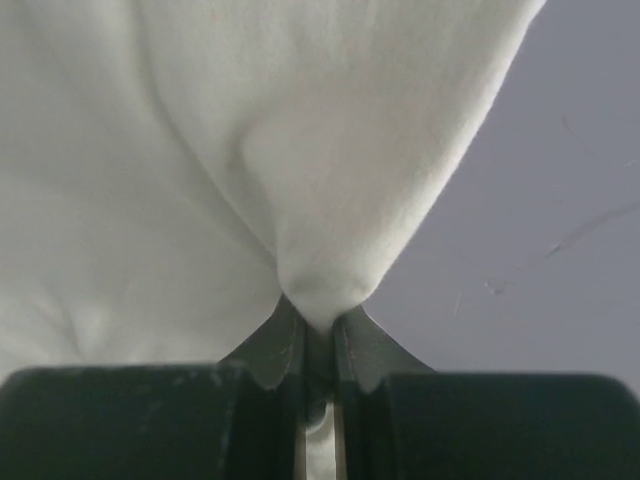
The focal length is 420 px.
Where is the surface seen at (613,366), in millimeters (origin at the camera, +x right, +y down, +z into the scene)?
(239, 103, 334)

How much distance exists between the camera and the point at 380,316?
1.600 ft

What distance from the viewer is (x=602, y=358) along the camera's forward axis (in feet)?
1.107

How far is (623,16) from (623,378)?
269 mm

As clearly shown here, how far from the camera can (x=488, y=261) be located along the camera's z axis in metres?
0.370

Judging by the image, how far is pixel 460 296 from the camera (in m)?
0.403

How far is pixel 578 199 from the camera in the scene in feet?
0.996

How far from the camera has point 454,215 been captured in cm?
37.5

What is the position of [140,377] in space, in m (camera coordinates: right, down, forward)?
(-0.014, 0.011, 0.033)

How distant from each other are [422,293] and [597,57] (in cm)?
25.3

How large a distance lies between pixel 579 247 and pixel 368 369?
31.0cm

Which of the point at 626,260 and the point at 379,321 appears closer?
the point at 626,260

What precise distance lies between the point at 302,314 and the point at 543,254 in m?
0.295

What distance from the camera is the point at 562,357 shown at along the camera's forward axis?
360 mm

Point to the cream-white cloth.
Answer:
(247, 138)

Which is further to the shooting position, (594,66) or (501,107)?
(501,107)

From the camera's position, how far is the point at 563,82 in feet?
0.925

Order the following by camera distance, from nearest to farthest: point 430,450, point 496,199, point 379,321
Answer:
point 430,450 < point 496,199 < point 379,321
